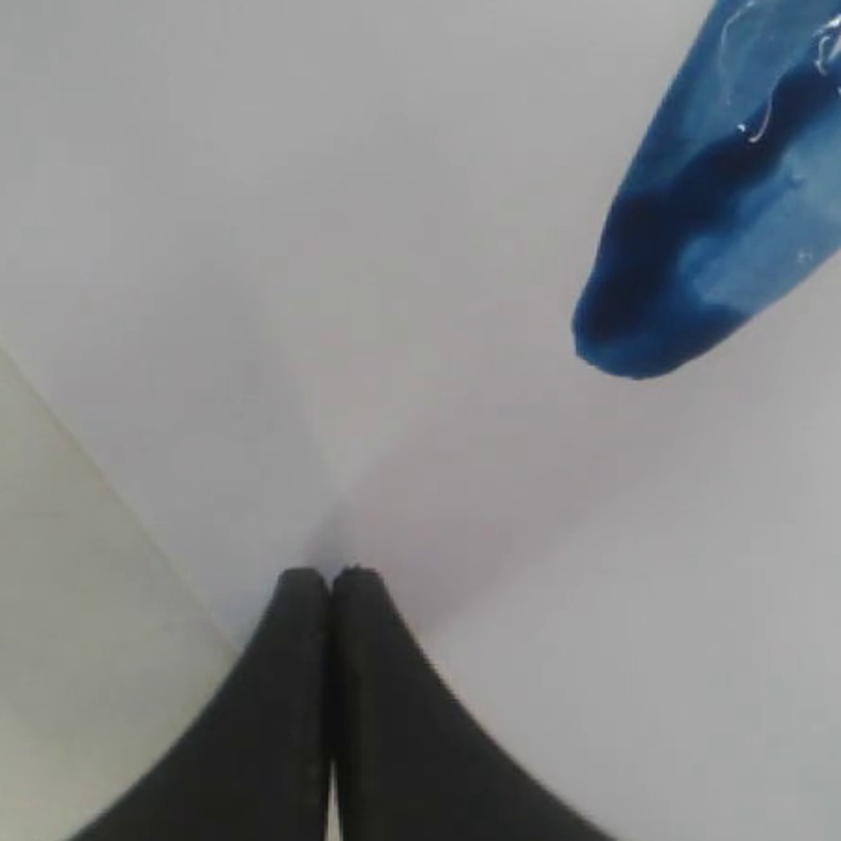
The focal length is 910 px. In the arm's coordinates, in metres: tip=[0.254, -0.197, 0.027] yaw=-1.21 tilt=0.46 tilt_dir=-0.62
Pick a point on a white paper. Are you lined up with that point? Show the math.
White paper: pixel (271, 228)
Spot straight below the gripper: (302, 614)
Gap right in the image ≈ -0.005 m
Gap up in the image ≈ 0.053 m
Image right, in the arm's axes = (cos(yaw), sin(yaw)) = (cos(-1.21), sin(-1.21)) = (0.353, -0.936)
Image up, in the arm's axes = (-sin(yaw), cos(yaw)) = (0.936, 0.353)
Move = gap right × image right + gap up × image up = -0.005 × (0.353, -0.936) + 0.053 × (0.936, 0.353) = (0.048, 0.023) m
Goal = tip + move = (0.254, -0.197) + (0.048, 0.023) = (0.302, -0.174) m
Length of the move = √(0.048² + 0.023²) = 0.053 m
Lined up (within 0.02 m)? 0.053 ≥ 0.02, so no
